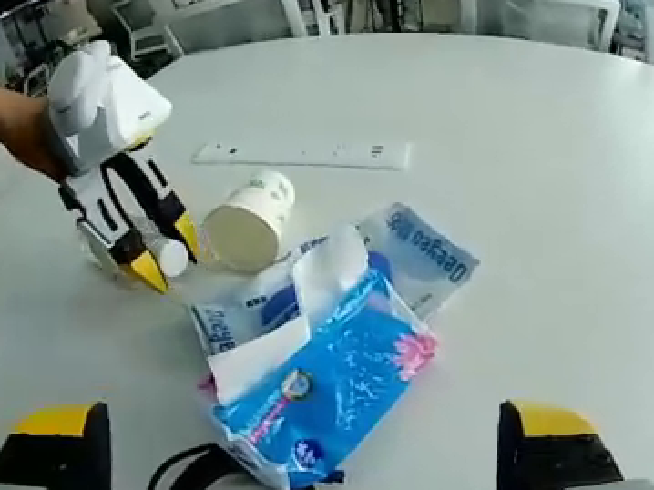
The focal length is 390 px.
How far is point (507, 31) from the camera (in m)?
0.772
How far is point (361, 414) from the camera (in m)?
0.202
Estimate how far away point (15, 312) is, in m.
0.385
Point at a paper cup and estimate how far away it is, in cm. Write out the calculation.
Position in the image: (245, 228)
Edges: (233, 195), (279, 249)
Span in pixels = sqrt((279 - 233)^2 + (249 - 195)^2) = 71 px
True span ≈ 6.2 cm
Distance from the camera = focal length * true span / span in pixels = 390 * 6.2 / 71 = 34.1 cm
